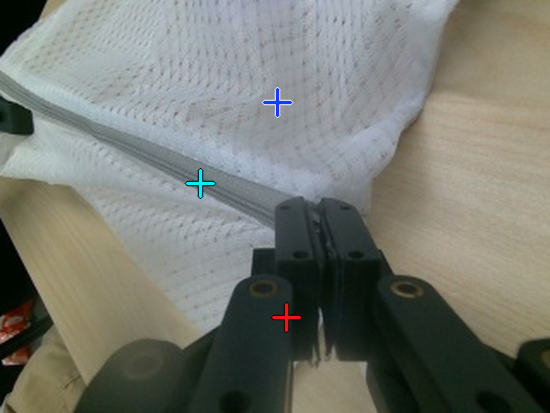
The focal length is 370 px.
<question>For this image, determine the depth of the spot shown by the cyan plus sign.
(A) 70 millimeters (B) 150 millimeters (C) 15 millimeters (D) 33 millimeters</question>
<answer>B</answer>
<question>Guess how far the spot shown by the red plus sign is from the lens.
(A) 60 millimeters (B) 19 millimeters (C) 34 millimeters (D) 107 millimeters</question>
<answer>A</answer>
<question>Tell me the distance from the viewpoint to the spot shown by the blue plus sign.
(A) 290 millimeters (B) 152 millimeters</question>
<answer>B</answer>
